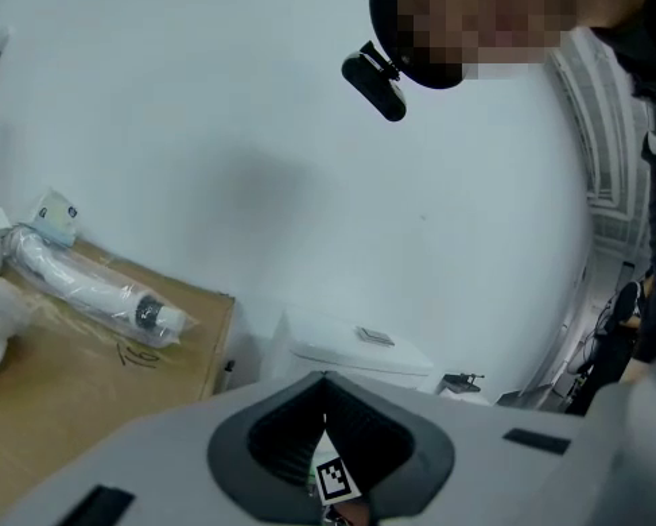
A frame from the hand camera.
Q: Which of these two is further from the camera: the spot at pixel [214, 142], the spot at pixel [430, 154]?
A: The spot at pixel [430, 154].
Q: Tell me if the spot at pixel [151, 283] is farther away than the spot at pixel [369, 324]. Return a boolean.
A: False
Q: i need the depth for the spot at pixel [266, 250]
A: Approximately 443 mm.
